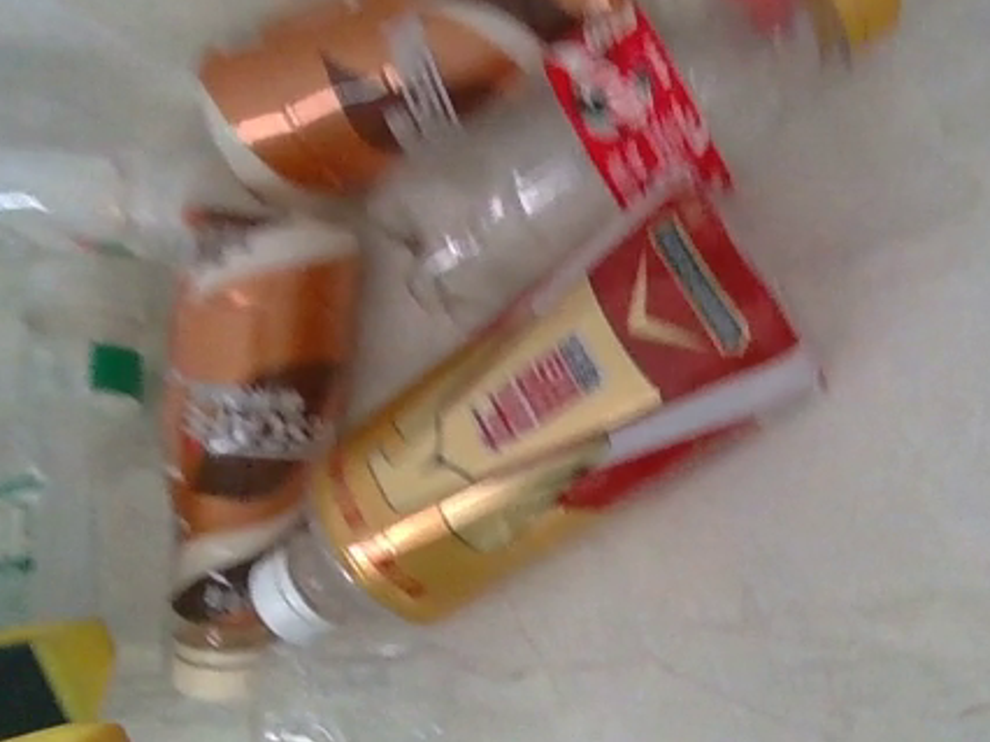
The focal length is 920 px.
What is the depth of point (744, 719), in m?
0.275
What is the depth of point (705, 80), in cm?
30.0
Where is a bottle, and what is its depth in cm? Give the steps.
Pixel: (493, 201)
Edges: (592, 26), (676, 171)
Span in pixels = √((676 − 592)² + (171 − 26)²) = 168 px
Actual span ≈ 4.7 cm
Distance from the camera = focal length × actual span ÷ span in pixels = 920 × 4.7 ÷ 168 = 25.7 cm
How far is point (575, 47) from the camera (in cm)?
25.2
